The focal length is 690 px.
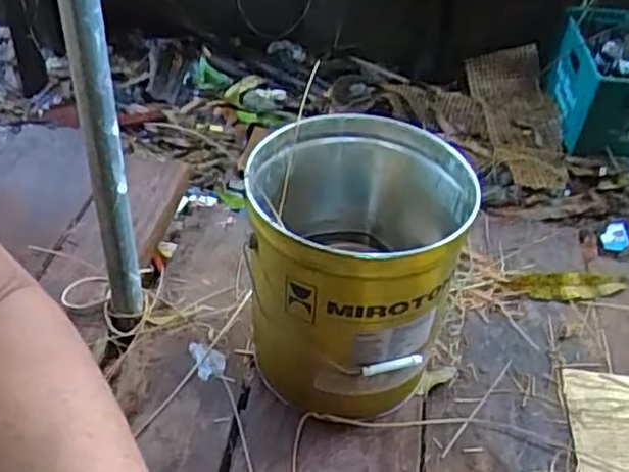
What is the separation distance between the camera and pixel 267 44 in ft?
7.327

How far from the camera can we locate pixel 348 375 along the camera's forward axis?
92.6 cm

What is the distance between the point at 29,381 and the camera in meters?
0.270

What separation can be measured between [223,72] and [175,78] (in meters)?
0.175

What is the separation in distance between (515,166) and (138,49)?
1260 mm

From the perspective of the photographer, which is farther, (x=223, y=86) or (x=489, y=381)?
(x=223, y=86)

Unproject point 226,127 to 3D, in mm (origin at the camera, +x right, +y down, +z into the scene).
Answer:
(-257, -316, 2005)

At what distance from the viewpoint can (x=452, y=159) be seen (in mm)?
953

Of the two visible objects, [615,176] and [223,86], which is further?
[223,86]

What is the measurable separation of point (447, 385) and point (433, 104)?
1.314 metres

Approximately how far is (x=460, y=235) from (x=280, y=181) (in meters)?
0.316

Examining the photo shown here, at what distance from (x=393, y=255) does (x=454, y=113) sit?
4.884ft

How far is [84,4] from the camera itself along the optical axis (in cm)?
82.9

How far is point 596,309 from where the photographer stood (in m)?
1.215

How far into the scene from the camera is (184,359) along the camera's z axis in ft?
3.553

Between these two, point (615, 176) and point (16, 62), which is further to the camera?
point (16, 62)

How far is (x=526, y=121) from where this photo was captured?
212.0 cm

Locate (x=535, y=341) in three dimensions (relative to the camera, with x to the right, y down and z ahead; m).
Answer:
(0.367, 0.175, 1.152)

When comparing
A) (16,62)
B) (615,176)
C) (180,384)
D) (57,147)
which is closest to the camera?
(180,384)

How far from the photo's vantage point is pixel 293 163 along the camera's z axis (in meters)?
1.046

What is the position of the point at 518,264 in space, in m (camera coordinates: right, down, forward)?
(0.380, 0.052, 1.295)

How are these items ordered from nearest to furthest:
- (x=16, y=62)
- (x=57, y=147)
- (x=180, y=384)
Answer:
(x=180, y=384) → (x=57, y=147) → (x=16, y=62)

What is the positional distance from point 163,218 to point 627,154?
1.378m
